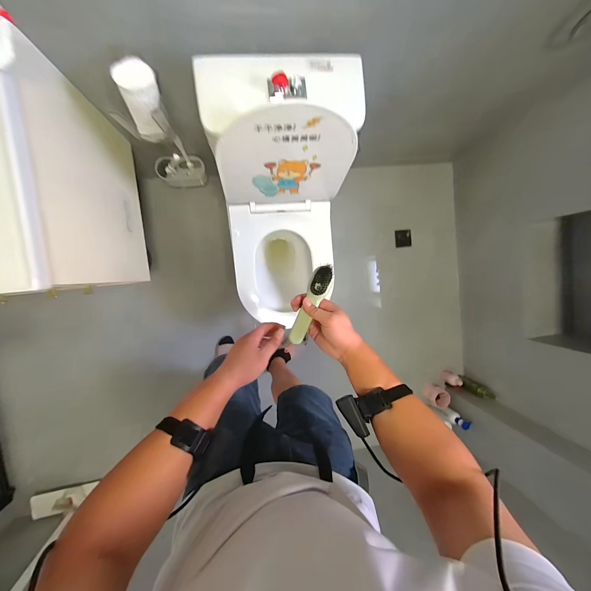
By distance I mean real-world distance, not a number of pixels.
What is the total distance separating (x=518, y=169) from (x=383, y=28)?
40.69 inches

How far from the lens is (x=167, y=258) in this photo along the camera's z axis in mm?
1493

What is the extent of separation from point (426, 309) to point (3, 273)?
1.778 metres

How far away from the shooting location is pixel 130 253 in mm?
866

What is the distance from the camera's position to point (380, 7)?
72.0 centimetres

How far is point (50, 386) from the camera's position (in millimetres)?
1305

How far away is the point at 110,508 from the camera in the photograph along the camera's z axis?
31.0 cm

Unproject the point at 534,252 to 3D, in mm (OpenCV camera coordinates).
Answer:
(1162, -207, 1276)

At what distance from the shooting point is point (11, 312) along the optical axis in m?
1.209

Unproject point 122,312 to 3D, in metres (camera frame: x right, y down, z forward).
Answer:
(-0.925, 0.089, 1.402)

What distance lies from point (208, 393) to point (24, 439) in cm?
155.3

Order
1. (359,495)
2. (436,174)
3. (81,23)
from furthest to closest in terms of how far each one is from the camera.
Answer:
(436,174)
(81,23)
(359,495)

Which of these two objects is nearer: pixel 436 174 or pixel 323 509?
pixel 323 509

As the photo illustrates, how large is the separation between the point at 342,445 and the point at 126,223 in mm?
911

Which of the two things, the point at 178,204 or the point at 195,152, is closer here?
the point at 195,152

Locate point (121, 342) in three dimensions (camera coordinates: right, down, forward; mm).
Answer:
(-935, 255, 1408)

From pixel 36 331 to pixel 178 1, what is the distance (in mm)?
1440

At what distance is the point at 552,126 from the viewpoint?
113.3cm

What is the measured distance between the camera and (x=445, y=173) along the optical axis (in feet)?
4.909

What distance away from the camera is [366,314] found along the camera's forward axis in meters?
1.786

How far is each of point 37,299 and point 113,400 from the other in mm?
615

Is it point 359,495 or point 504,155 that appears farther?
point 504,155

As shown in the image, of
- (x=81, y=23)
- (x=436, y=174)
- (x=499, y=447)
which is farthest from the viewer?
(x=436, y=174)
